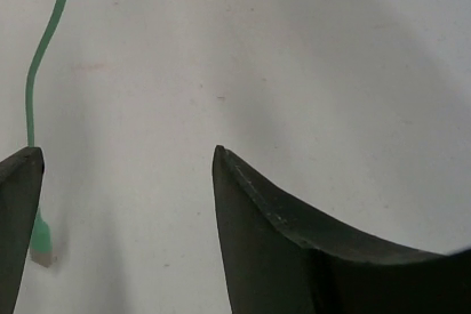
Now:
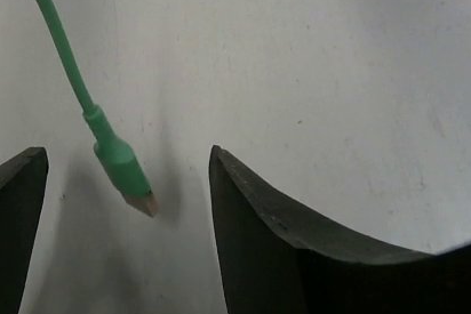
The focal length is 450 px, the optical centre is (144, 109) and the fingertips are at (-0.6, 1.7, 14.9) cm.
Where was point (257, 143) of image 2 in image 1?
[174, 225]
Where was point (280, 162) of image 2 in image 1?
[187, 236]
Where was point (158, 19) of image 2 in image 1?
[111, 147]
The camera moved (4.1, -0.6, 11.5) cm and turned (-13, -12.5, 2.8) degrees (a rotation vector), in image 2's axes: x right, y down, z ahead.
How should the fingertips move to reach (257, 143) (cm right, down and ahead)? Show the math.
In image 1: (174, 225)
Lens distortion: small
Without the rotation = (174, 225) rotated by (13, 12.5, -2.8) degrees = (277, 119)
Shift in y = 119 - 143 = -24 px
Pixels from centre = 119 - 109 = 10 px
Depth = (focal length * move down - pixels from centre * move ahead) / shift = (450 * (-0.6) - 10 * 11.5) / (-24) = (-270 - 115) / (-24) = -385 / (-24) = 16.0 cm
Right of the camera = (x - centre x) * depth / focal length = (257 - 144) * 16.0 / 450 = 4.0 cm
Down from the camera = (y - centre y) * depth / focal length = (143 - 109) * 16.0 / 450 = 1.2 cm
From the fingertips = (right, down, depth) - fingertips = (4.0, 1.2, 16.0) - (-0.6, 1.7, 14.9) = (4.6, -0.5, 1.1) cm
Between the fingers? maybe
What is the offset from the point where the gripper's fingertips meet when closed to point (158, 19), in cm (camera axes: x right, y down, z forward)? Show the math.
In image 1: (111, 147)
Lens distortion: small
Without the rotation = (111, 147) rotated by (13, 12.5, -2.8) degrees = (210, 43)
Shift in x = 210 - 158 = 52 px
Pixels from centre = 210 - 144 = 66 px
Depth = (focal length * move right - pixels from centre * move ahead) / shift = (450 * 4.1 - 66 * 11.5) / 52 = (1845 - 759) / 52 = 1086 / 52 = 20.9 cm
Right of the camera = (x - centre x) * depth / focal length = (158 - 144) * 20.9 / 450 = 0.7 cm
Down from the camera = (y - centre y) * depth / focal length = (19 - 109) * 20.9 / 450 = -4.2 cm
From the fingertips = (right, down, depth) - fingertips = (0.7, -4.2, 20.9) - (-0.6, 1.7, 14.9) = (1.3, -5.9, 6.0) cm
Between the fingers? no
